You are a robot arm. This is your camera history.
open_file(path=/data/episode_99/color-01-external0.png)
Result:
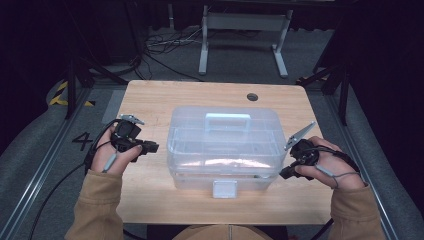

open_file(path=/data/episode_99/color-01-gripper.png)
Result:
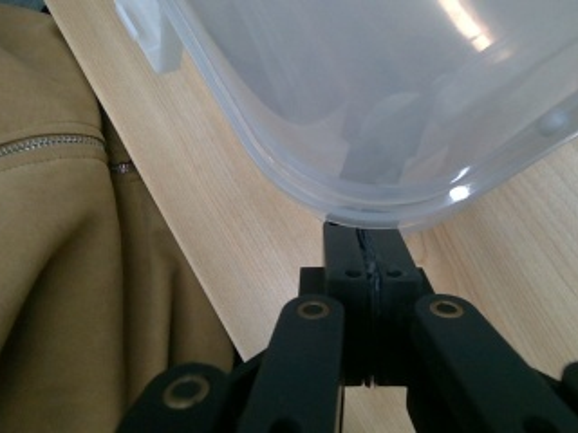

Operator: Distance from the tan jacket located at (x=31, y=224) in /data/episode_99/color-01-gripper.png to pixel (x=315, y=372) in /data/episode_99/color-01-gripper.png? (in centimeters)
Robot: approximately 20.0 cm
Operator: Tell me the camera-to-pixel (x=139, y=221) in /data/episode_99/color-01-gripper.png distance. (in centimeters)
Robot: approximately 27.1 cm
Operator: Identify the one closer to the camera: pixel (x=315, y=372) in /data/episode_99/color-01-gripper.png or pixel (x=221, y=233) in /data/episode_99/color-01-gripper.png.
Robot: pixel (x=315, y=372) in /data/episode_99/color-01-gripper.png
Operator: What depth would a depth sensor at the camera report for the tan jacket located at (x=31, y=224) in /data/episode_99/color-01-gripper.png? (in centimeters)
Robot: approximately 20.6 cm
